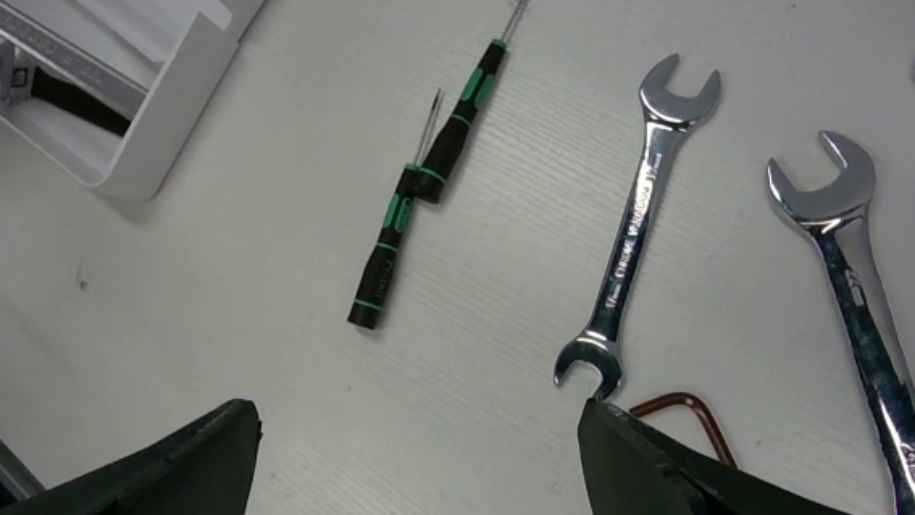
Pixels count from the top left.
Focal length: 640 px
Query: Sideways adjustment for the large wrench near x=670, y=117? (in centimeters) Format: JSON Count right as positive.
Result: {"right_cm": 12.6}
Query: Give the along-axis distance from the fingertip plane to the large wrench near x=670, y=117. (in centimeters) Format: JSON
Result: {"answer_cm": 20.6}
